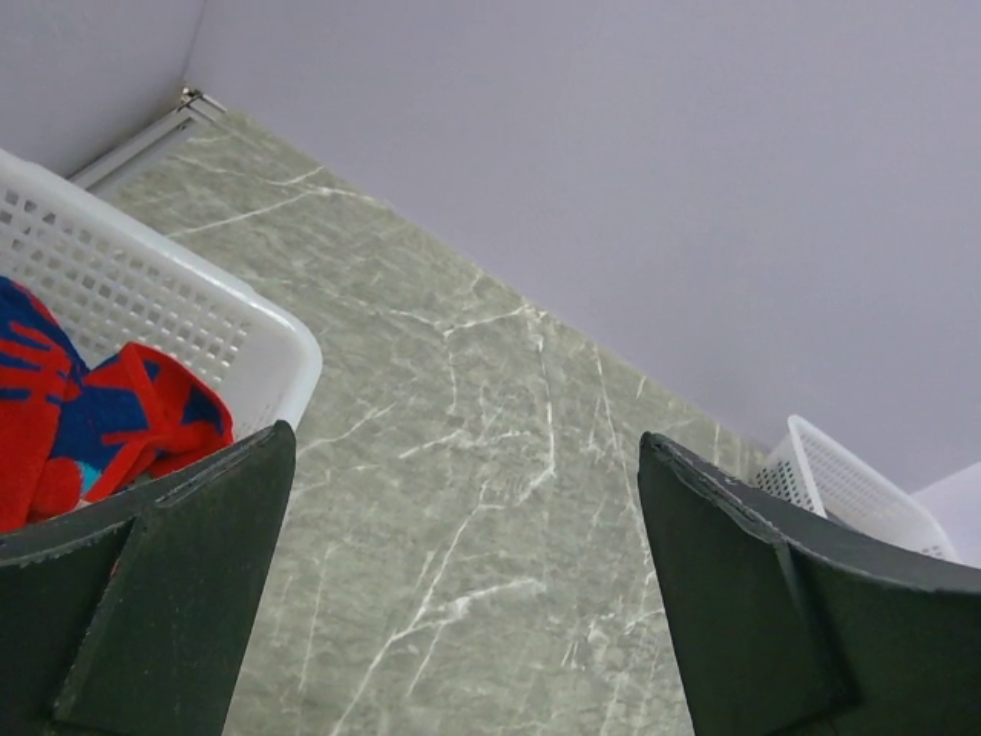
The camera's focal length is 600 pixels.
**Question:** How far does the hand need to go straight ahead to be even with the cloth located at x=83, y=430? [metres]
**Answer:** It's 0.092 m.

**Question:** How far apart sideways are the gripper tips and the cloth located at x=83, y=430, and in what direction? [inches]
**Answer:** For the cloth located at x=83, y=430: 8.3 in left.

